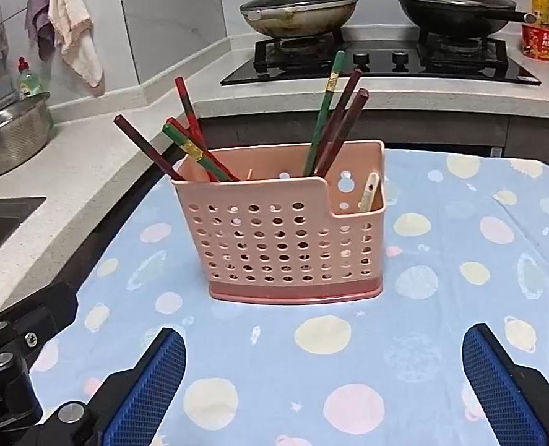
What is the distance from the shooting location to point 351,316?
354 millimetres

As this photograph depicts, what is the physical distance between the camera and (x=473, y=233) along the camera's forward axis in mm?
411

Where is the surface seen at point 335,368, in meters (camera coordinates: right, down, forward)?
(0.050, 0.126, 0.312)

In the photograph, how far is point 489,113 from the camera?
2.152 feet

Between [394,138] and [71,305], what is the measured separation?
73.0 centimetres

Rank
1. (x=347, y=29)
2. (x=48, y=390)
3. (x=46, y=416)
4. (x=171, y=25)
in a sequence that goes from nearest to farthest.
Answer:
1. (x=46, y=416)
2. (x=48, y=390)
3. (x=171, y=25)
4. (x=347, y=29)

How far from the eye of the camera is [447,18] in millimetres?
756

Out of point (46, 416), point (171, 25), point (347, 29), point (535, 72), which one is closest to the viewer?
point (46, 416)

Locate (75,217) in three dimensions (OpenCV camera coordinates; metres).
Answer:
(-0.280, -0.009, 0.485)

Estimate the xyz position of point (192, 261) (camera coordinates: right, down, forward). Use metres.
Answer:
(-0.100, 0.046, 0.454)

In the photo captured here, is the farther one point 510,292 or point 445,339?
point 510,292

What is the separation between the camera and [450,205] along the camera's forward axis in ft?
1.51

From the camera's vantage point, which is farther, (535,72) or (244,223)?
(535,72)

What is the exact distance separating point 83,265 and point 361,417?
16.88 inches

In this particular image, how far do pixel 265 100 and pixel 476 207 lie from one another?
48.7 centimetres

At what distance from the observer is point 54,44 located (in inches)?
30.06

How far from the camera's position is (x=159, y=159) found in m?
0.31

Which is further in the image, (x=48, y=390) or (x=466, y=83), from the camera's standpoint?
(x=466, y=83)

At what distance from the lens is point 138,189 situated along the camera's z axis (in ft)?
2.06

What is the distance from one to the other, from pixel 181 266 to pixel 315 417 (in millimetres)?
245

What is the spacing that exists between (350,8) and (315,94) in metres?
0.34

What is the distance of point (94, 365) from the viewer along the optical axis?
34.5 centimetres

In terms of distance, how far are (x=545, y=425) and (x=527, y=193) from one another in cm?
50.6
